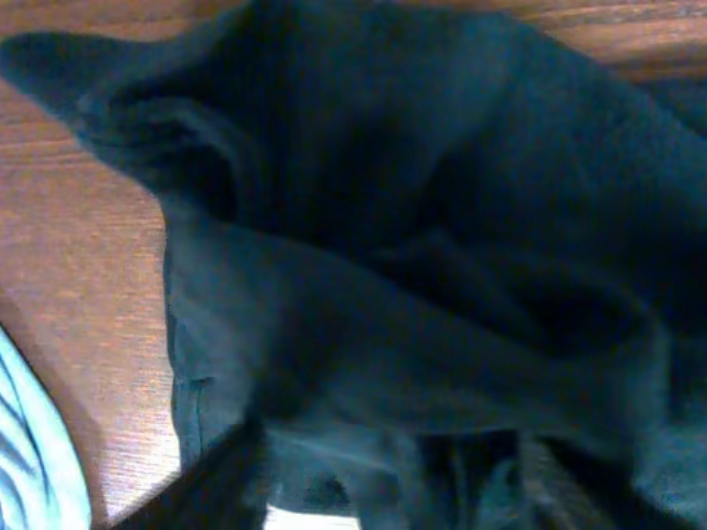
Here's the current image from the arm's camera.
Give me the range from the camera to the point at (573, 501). 62 millimetres.
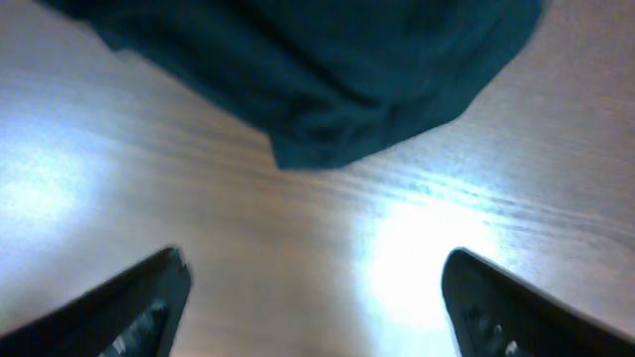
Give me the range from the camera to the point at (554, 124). 207 millimetres.
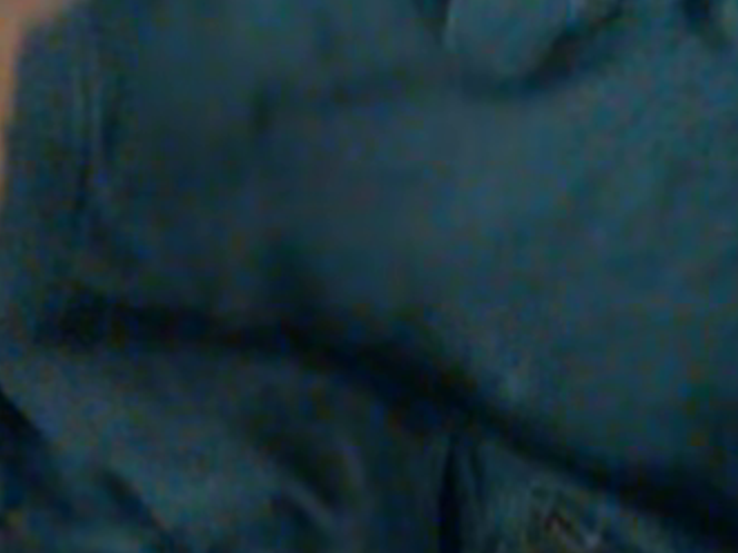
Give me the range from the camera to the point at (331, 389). 160 millimetres.
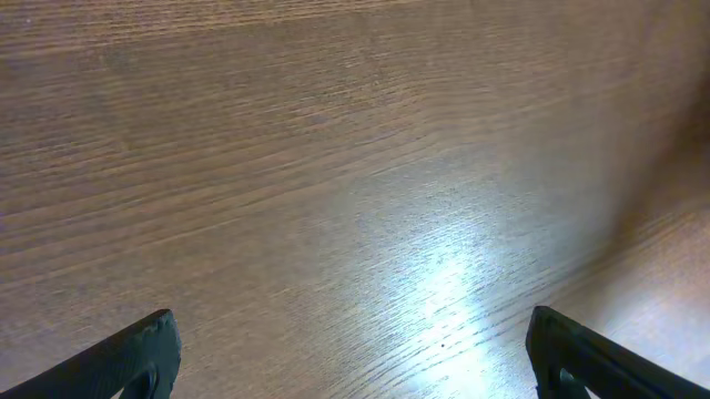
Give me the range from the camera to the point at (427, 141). 260 millimetres.
